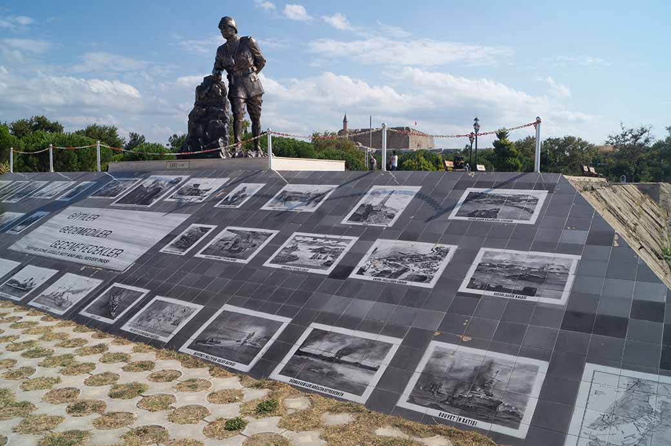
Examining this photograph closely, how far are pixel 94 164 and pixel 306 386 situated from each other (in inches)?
1434

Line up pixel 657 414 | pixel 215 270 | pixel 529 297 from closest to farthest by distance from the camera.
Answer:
pixel 657 414, pixel 529 297, pixel 215 270

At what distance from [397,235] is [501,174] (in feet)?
8.26

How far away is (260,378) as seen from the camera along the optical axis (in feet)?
19.7

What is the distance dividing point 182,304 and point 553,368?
577cm

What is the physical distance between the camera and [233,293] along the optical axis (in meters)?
7.87

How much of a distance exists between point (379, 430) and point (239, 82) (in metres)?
12.2

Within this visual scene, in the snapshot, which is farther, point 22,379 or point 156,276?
point 156,276

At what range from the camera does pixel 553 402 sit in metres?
4.70

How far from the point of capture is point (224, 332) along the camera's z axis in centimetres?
704

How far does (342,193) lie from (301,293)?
3.26 m

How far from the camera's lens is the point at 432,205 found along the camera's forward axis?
855cm

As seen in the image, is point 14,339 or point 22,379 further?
point 14,339

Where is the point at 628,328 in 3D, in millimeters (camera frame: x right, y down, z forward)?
(3269, 1180, 5250)

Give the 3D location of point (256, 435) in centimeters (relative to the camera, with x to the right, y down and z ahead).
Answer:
(-78, 210, 465)

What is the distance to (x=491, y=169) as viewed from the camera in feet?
111

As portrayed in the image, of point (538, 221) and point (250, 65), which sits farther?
point (250, 65)

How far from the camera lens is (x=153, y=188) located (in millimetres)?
13570

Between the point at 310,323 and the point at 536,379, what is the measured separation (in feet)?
9.93

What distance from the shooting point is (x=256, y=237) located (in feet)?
30.7

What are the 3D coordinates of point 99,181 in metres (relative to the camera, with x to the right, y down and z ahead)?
(-7.85, -1.37, 15.68)

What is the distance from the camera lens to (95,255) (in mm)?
10781

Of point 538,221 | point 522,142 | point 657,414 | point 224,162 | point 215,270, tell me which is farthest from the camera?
point 522,142
